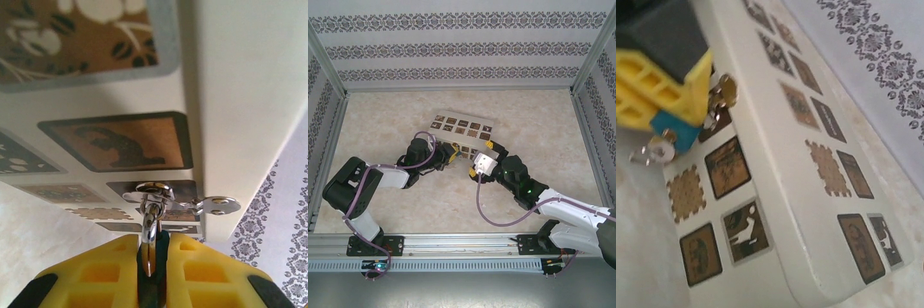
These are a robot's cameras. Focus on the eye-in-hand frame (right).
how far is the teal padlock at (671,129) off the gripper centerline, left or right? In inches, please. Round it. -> 2 in to the left or so.
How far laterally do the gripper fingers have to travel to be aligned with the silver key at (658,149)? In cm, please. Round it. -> About 5 cm to the left.
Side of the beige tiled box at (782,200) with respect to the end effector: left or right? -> It's right for the beige tiled box at (782,200).
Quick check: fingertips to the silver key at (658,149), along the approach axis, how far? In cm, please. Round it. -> 8 cm along the approach axis.
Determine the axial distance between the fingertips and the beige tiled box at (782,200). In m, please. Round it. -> Something like 0.07 m.
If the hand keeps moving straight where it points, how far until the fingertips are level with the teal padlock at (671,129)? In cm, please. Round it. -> Close to 9 cm.
